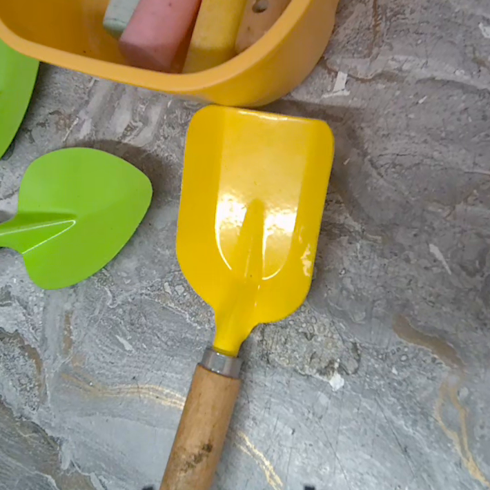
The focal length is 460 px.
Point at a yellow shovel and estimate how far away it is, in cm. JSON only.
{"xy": [255, 157], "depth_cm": 20.7}
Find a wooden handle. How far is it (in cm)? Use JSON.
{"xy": [214, 390], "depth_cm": 20.6}
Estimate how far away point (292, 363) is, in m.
0.214
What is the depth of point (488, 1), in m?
0.187
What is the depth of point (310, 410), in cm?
21.0
